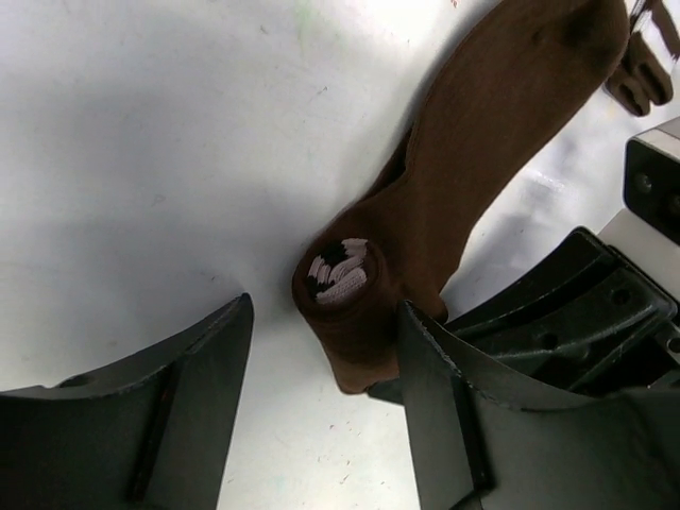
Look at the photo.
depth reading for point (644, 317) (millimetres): 160
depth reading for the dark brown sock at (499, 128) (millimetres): 188
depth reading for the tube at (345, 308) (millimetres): 151
